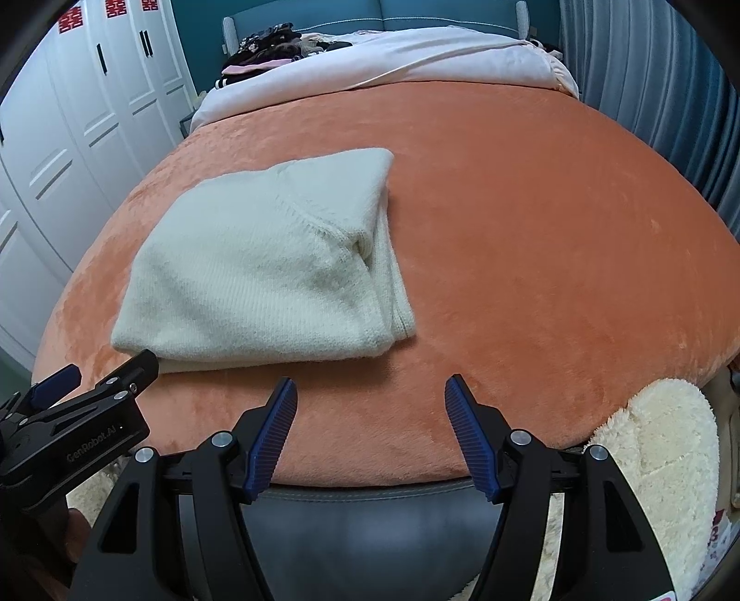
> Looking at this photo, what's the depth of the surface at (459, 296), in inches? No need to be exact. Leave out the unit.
9
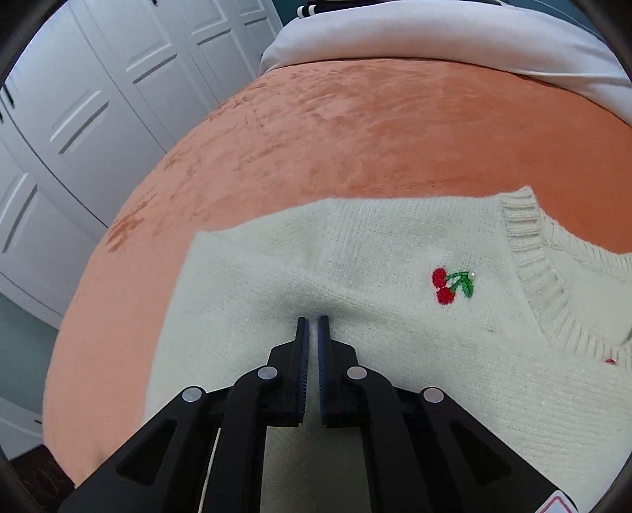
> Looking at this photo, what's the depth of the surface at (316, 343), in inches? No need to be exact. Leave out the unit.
4
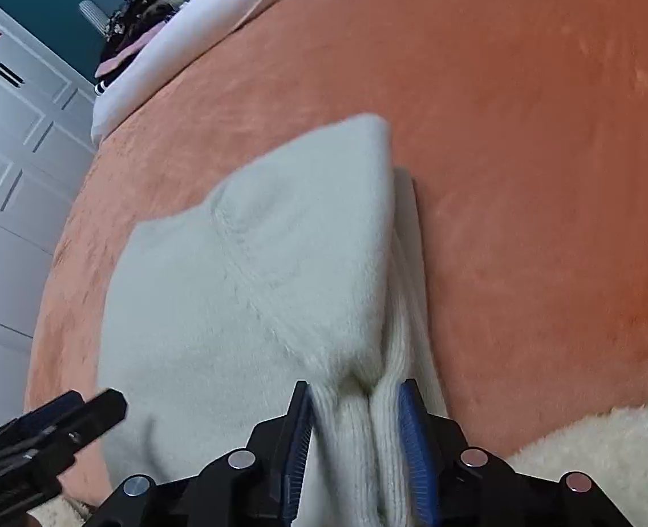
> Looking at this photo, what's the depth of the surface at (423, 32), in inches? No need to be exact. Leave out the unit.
14
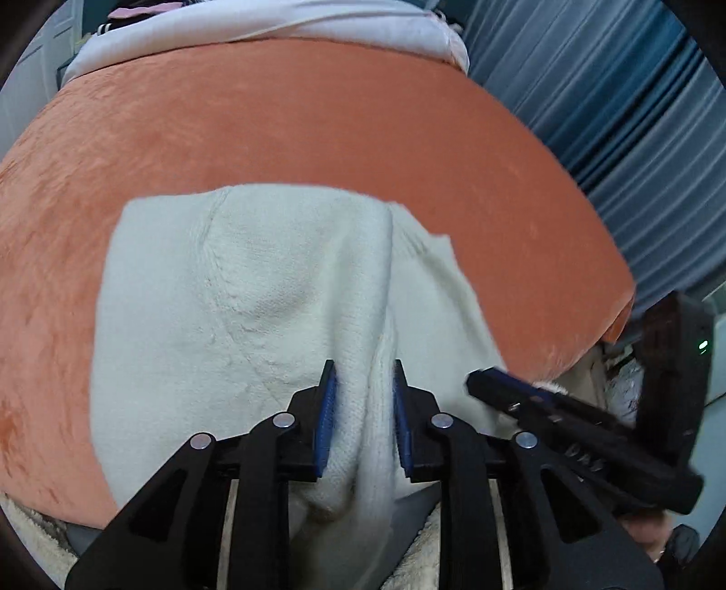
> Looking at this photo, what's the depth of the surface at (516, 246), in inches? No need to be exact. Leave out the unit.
15
